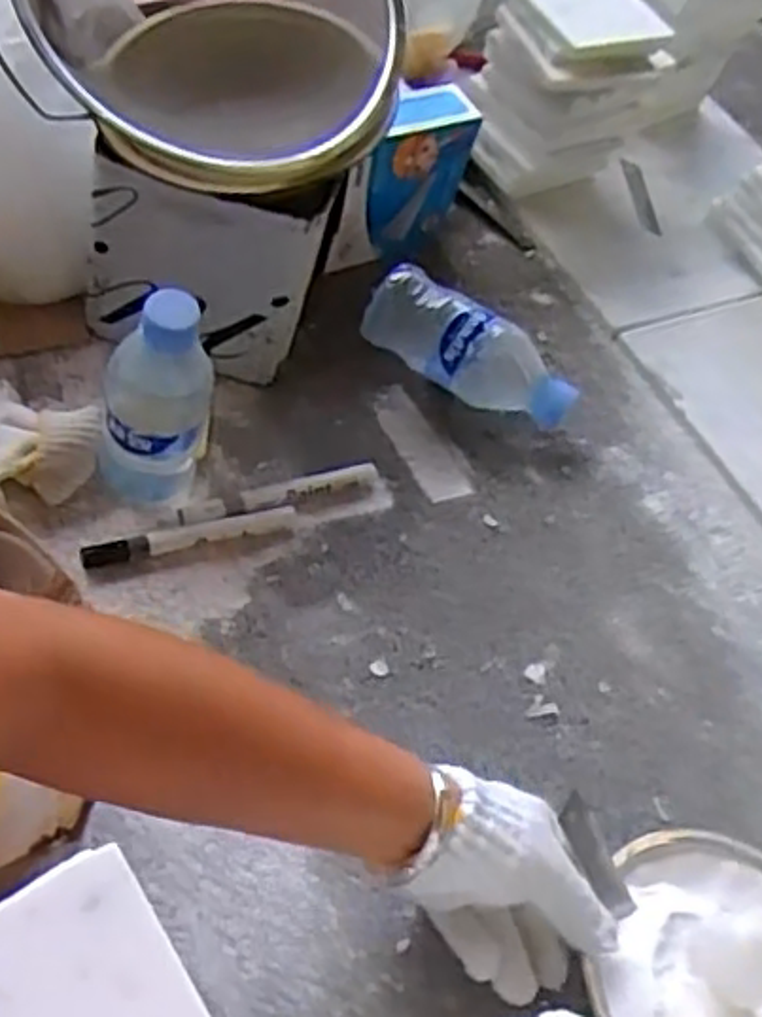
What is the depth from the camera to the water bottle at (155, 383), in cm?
66.1
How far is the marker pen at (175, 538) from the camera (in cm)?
70.3
